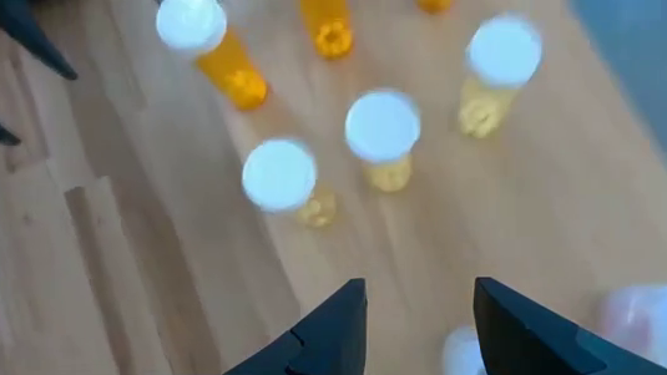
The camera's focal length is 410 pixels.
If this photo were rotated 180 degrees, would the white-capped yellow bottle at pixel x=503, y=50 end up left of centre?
yes
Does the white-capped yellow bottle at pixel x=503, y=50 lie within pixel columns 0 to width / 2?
no
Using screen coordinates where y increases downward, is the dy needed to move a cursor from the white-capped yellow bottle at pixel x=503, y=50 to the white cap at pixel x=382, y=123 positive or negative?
positive
